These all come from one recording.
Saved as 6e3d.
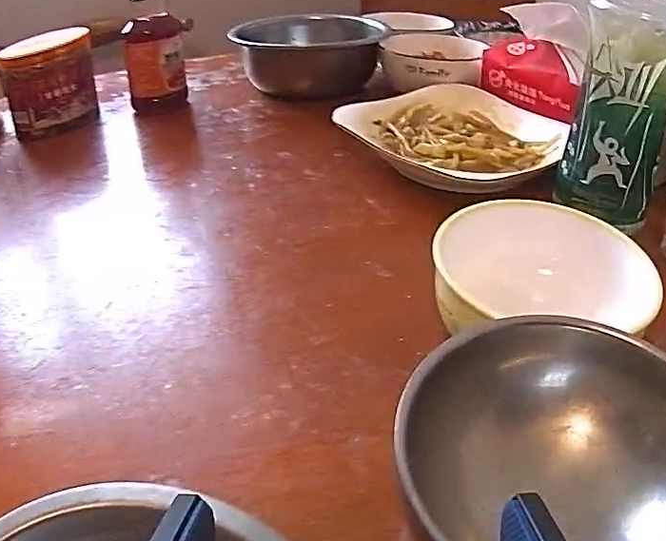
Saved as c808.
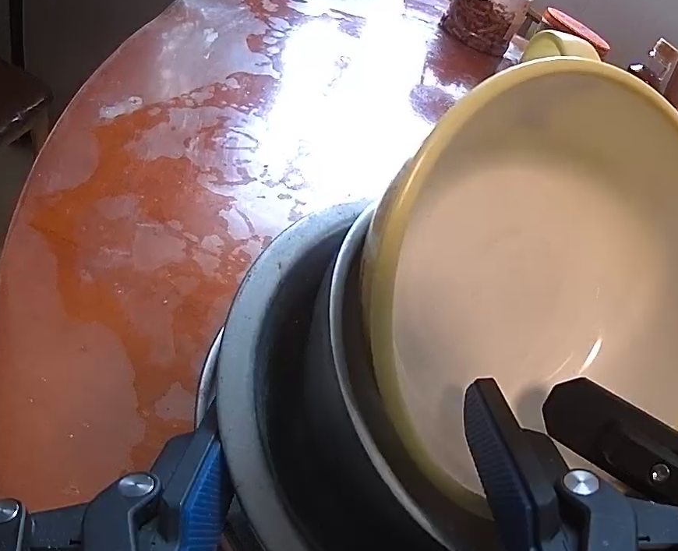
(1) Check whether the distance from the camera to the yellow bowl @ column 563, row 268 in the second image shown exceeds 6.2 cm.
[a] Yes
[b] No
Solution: a
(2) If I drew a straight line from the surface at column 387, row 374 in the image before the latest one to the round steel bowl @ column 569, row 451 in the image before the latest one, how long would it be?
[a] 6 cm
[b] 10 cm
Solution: b
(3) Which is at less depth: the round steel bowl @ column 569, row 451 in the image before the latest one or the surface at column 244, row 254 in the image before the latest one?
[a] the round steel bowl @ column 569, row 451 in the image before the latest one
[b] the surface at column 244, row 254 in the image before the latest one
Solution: a
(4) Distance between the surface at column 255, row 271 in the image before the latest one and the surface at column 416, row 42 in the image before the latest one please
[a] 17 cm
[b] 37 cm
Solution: b
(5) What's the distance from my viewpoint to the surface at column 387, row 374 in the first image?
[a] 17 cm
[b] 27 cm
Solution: b
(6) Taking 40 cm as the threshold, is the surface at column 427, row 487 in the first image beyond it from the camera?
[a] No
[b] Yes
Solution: a
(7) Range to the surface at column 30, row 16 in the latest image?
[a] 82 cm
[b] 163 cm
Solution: a
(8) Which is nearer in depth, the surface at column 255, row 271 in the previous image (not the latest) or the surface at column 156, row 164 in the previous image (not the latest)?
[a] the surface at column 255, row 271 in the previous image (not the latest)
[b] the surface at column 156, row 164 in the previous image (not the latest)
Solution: a
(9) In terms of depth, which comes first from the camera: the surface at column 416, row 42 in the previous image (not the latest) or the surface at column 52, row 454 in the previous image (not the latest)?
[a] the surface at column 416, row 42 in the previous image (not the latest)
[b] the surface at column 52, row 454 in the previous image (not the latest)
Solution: b
